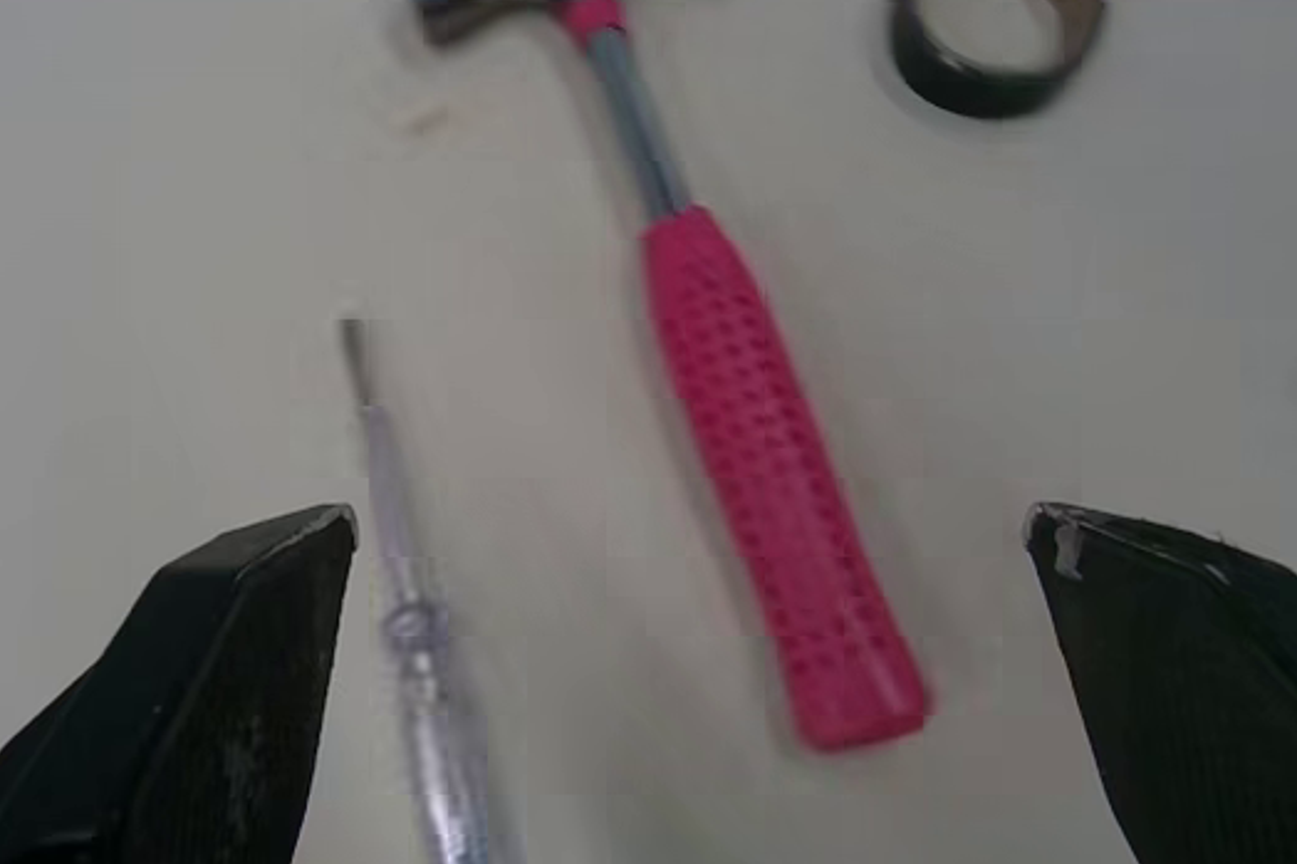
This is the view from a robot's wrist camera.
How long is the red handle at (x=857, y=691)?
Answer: 10.2 cm end to end.
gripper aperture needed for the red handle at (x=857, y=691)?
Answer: About 2.0 cm, judging by the image.
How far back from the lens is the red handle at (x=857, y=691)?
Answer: Roughly 16.1 cm.
